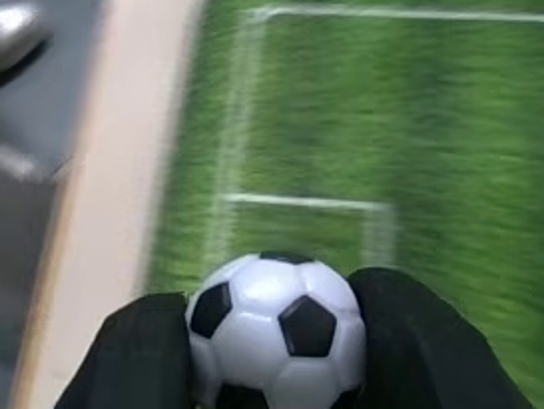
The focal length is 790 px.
Can you tell how far pixel column 359, row 338 is from the camera?
A: 4 cm B: 9 cm C: 6 cm

B

How far away does the soccer ball at column 279, row 342 sit from the point where this was shot?
A: 13 cm B: 35 cm C: 8 cm D: 22 cm

C

Which one is more distant from the lens: pixel column 0, row 216 or pixel column 377, row 38?
A: pixel column 0, row 216 B: pixel column 377, row 38

A

From the camera, how far is pixel column 391, row 18?
A: 17 cm B: 10 cm C: 3 cm D: 5 cm

A

Please report the distance between the lens and pixel column 433, row 188.
A: 15 cm B: 8 cm C: 28 cm

A

What depth does the camera see pixel column 277, row 366 at?
A: 4 cm B: 8 cm

B

Please give distance of pixel column 277, row 366 from pixel column 377, row 38.
A: 5 cm B: 2 cm C: 10 cm D: 1 cm

C

Report the depth value at pixel column 246, row 8.
A: 9 cm B: 18 cm

B

